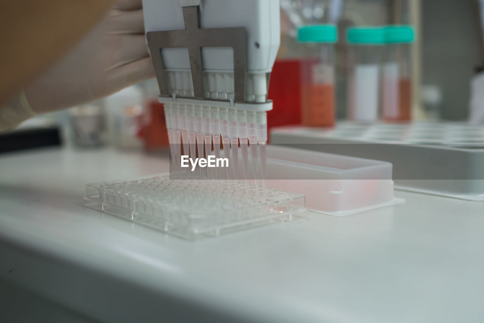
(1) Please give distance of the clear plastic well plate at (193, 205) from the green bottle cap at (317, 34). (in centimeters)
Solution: ~27.6 cm.
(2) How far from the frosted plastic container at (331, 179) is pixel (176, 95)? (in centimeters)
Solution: ~11.9 cm.
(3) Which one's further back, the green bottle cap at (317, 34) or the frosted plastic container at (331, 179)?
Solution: The green bottle cap.
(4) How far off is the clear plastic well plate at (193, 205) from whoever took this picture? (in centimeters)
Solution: ~44.2 cm.
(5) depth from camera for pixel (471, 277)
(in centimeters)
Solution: ~36.9 cm.
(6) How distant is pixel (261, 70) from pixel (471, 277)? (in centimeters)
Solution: ~17.1 cm.
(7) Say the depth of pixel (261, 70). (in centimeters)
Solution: ~44.0 cm.
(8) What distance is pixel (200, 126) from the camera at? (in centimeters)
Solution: ~48.8 cm.
